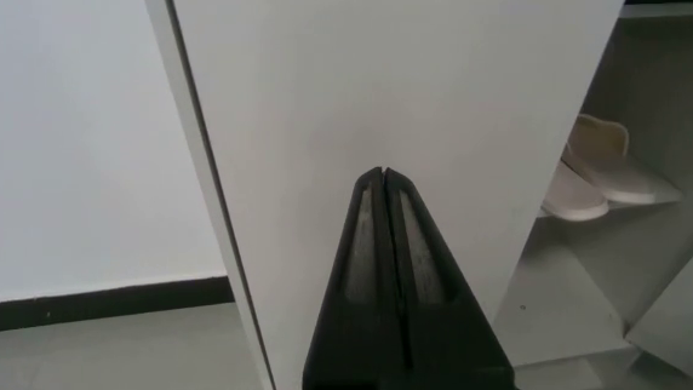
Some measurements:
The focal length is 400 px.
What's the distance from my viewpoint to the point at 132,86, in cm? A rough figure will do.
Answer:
Its depth is about 52 centimeters.
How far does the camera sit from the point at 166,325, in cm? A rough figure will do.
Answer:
Somewhere near 74 centimeters.
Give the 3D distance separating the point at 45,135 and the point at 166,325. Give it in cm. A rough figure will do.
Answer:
I'd say 39 centimeters.
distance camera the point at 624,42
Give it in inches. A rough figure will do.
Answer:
21 inches or so.
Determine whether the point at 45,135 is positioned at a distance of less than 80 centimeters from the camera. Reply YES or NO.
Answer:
YES
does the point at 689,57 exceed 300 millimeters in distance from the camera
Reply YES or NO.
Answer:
YES
